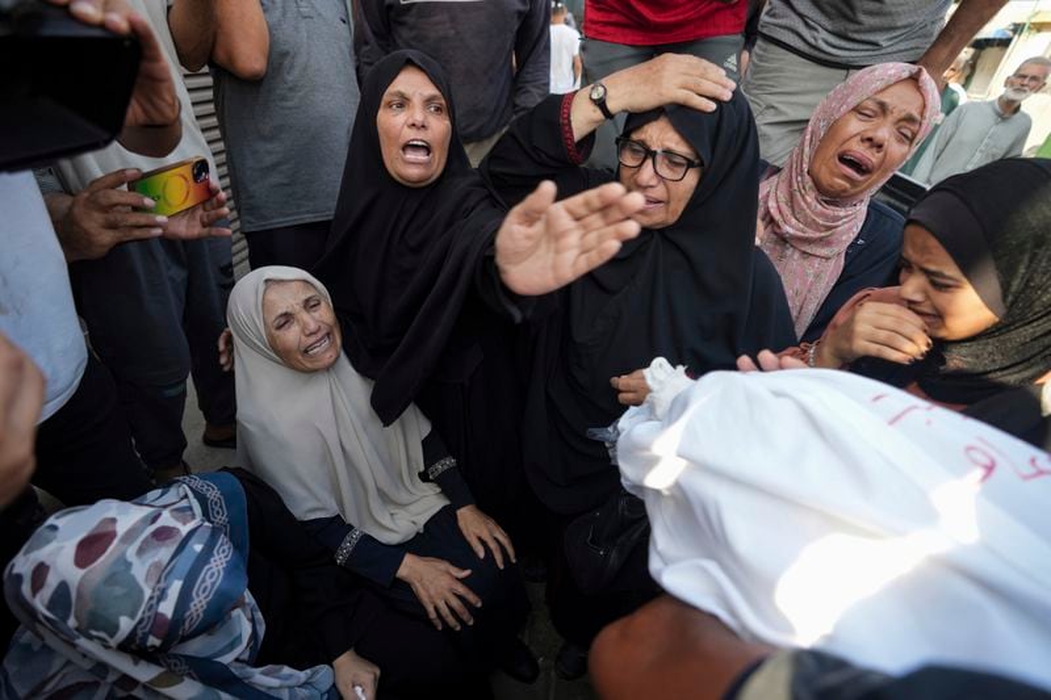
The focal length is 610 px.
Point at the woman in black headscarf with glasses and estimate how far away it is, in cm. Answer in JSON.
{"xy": [639, 288], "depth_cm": 103.2}
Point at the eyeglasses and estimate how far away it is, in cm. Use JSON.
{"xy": [660, 159], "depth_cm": 99.9}
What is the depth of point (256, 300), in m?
1.03
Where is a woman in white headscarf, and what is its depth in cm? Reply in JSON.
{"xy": [365, 468], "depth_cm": 110.9}
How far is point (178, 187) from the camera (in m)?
1.05
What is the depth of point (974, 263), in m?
0.76
